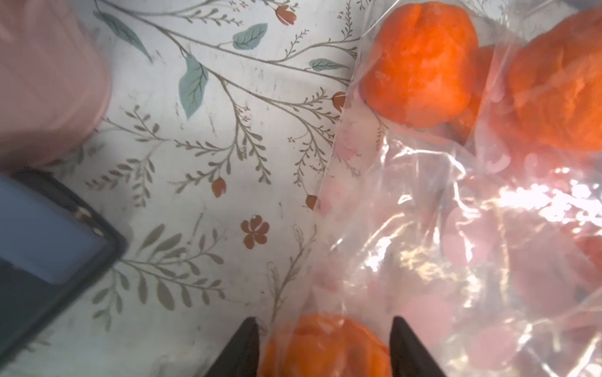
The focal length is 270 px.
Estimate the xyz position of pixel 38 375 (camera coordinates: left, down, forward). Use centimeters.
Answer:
(10.7, 7.2, 12.5)

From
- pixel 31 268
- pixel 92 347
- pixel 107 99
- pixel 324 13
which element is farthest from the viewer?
pixel 324 13

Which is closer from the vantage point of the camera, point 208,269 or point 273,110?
point 208,269

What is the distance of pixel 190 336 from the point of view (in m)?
0.141

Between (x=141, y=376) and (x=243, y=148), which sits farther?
(x=243, y=148)

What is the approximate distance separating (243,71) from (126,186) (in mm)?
93

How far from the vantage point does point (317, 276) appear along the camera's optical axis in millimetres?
161

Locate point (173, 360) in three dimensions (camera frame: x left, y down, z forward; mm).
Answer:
(59, 75, 137)

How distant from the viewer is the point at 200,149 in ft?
0.532

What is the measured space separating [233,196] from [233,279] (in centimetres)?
4.2

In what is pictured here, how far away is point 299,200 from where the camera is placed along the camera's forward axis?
169 mm

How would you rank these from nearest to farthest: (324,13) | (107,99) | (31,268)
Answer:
(31,268), (107,99), (324,13)

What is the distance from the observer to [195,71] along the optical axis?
172 millimetres

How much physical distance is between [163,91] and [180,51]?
0.028m

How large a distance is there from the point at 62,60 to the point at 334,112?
0.461 ft

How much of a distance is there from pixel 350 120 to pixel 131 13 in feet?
0.494

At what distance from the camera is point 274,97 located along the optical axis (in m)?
0.181

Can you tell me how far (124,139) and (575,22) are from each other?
22.7cm

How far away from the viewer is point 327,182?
177 mm

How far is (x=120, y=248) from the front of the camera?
5.44 inches

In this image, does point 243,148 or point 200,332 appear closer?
point 200,332

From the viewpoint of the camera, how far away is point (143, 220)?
147 mm

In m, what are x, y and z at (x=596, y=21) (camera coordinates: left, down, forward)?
(-0.127, -0.067, 0.104)
